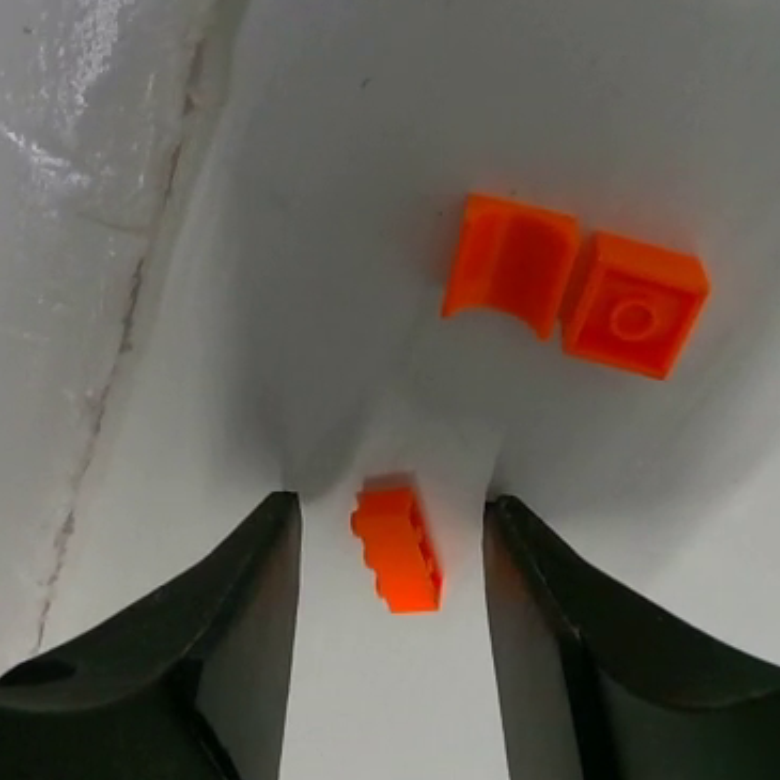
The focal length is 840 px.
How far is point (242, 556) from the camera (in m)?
0.110
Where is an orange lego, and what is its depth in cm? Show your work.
Location: (516, 251)
Opposite edges: (456, 254), (567, 280)
Apparent size = √((567 - 456)² + (280 - 254)²) = 114 px
Physical size ≈ 1.5 cm
Distance = focal length · physical size / apparent size = 840 · 1.5 / 114 = 11.1 cm
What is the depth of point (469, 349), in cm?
12.9
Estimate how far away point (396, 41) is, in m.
0.105
